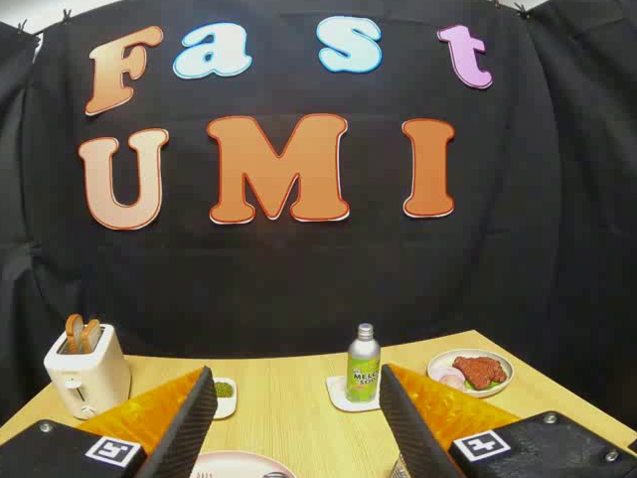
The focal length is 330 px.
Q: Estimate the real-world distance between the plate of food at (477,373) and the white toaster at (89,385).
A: 73 cm
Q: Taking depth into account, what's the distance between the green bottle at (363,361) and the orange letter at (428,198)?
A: 52 cm
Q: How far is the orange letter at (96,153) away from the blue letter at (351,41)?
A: 80 cm
